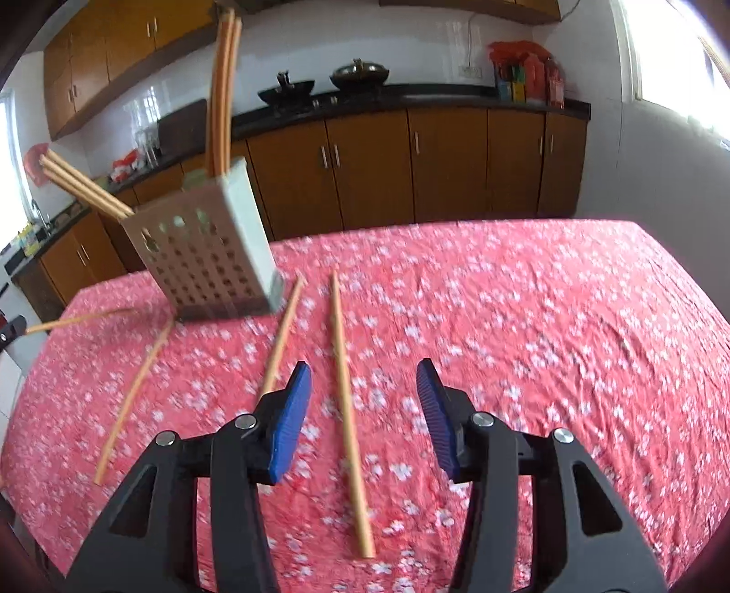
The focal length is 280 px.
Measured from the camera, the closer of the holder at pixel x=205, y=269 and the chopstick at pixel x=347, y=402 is the chopstick.
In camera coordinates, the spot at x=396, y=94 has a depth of 56 inches.
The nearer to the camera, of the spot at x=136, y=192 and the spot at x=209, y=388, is the spot at x=209, y=388.
